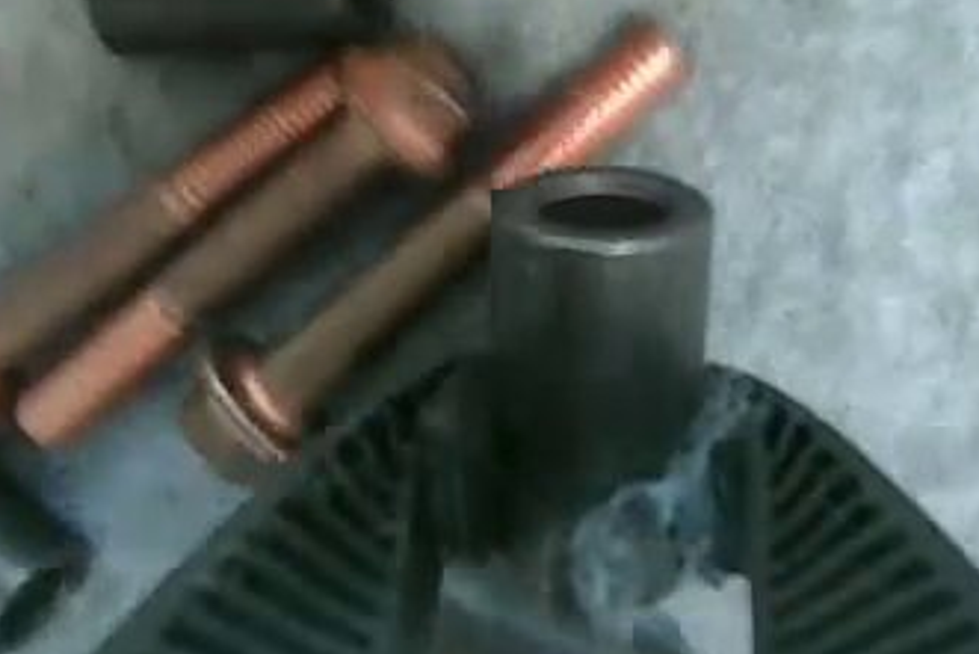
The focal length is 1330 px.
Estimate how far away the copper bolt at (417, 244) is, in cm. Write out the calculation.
Actual span ≈ 7.6 cm
Edges: (201, 451), (648, 24)
Apparent span = √((648 − 201)² + (451 − 24)²) = 618 px
Distance from the camera = focal length × actual span ÷ apparent span = 1330 × 7.6 ÷ 618 = 16.4 cm
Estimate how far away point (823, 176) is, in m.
0.16
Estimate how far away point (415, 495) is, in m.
0.11
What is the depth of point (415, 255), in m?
0.16
